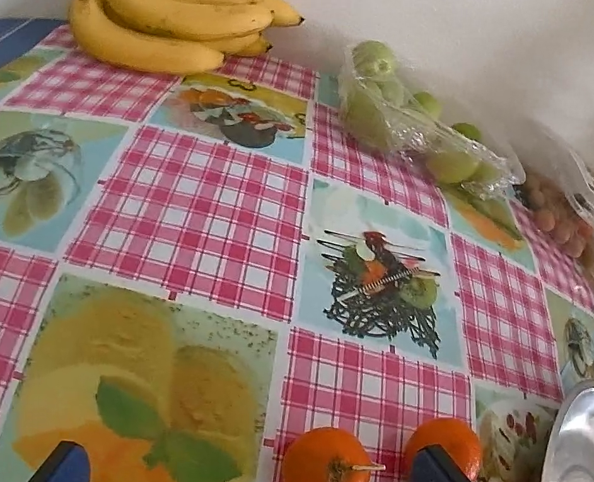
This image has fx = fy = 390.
Compute the norm of the vector from the spot at pixel (108,72) to the worktop at (178,191). Give it in centimeters. Return JSON.
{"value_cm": 16.8}
Determine whether the spot at pixel (108,72) or the worktop at (178,191) is closer to the camera. Return JSON.
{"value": "worktop at (178,191)"}
The spot at pixel (100,343) — depth in centimeters? Return JSON.
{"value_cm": 15.2}
How do the spot at pixel (161,187) and the spot at pixel (379,405) compare, which is closer to the camera? Return JSON.
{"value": "spot at pixel (379,405)"}
Kindly provide the distance between the spot at pixel (544,310) and the spot at pixel (161,187). Give it in centimeters. Return JSON.
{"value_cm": 32.9}
what is distance between the spot at pixel (379,405) and the spot at pixel (12,338)
Give it in centimeters. Return JSON.
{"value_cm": 18.3}
Determine whether the spot at pixel (12,338) is positioned at a distance of less than 20 centimeters from the camera. Return JSON.
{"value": true}
